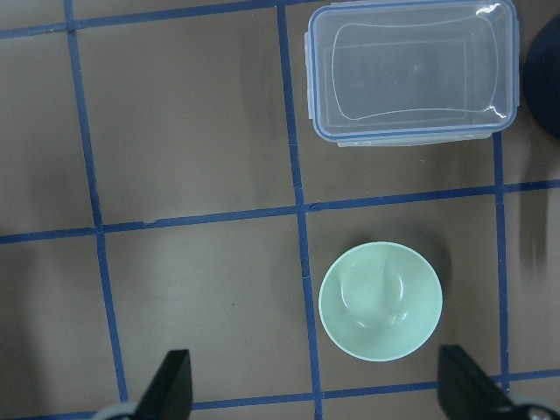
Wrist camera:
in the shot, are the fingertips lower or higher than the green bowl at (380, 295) lower
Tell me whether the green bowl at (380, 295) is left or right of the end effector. right
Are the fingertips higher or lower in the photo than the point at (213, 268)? lower
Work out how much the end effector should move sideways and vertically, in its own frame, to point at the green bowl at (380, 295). right by 0.107 m, then down by 0.083 m
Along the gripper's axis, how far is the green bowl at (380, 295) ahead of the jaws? 0.330 m
